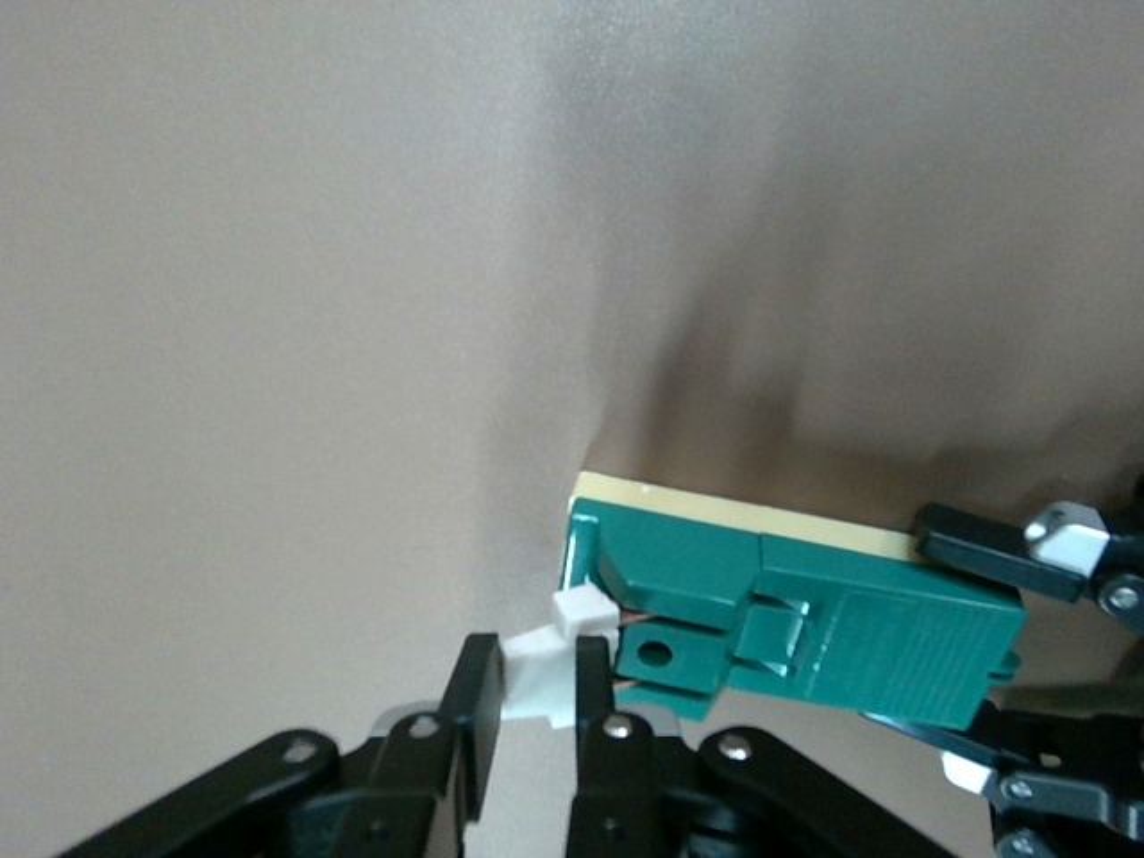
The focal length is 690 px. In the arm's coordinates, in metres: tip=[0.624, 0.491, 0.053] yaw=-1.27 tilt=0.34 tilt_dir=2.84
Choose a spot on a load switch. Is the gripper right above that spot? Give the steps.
Load switch: at (841, 626)
Going straight down, the gripper lands at: (531, 683)
Offset right in the image ≈ 0.075 m
Offset up in the image ≈ 0.002 m
Image right, in the arm's axes = (cos(yaw), sin(yaw)) = (cos(-1.27), sin(-1.27)) = (0.296, -0.955)
Image up, in the arm's axes = (-sin(yaw), cos(yaw)) = (0.955, 0.296)
Move = offset right × image right + offset up × image up = 0.075 × (0.296, -0.955) + 0.002 × (0.955, 0.296) = (0.024, -0.071) m
New position = tip + move = (0.624, 0.491) + (0.024, -0.071) = (0.648, 0.420) m
Length of the move = √(0.024² + (-0.071)²) = 0.075 m
Lined up (within 0.02 m)? 0.075 ≥ 0.02, so no
